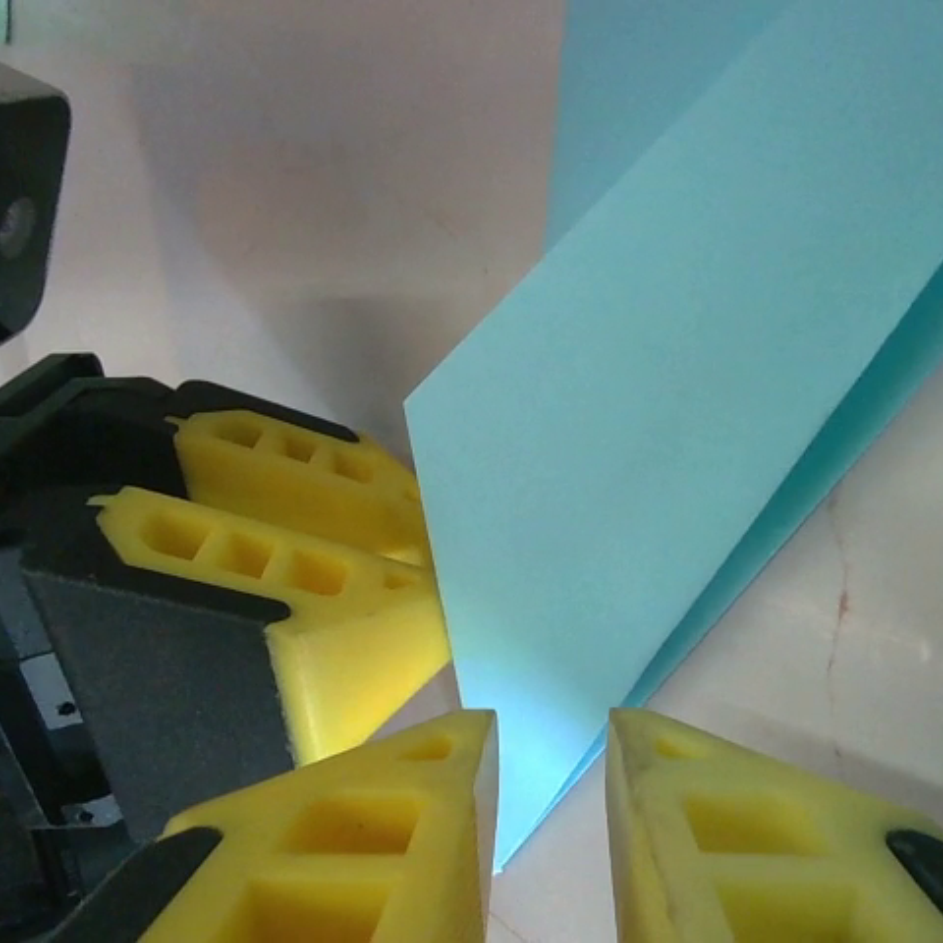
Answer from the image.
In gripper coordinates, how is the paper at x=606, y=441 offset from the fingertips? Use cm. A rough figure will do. The move is 1 cm right, 2 cm up and 4 cm forward.
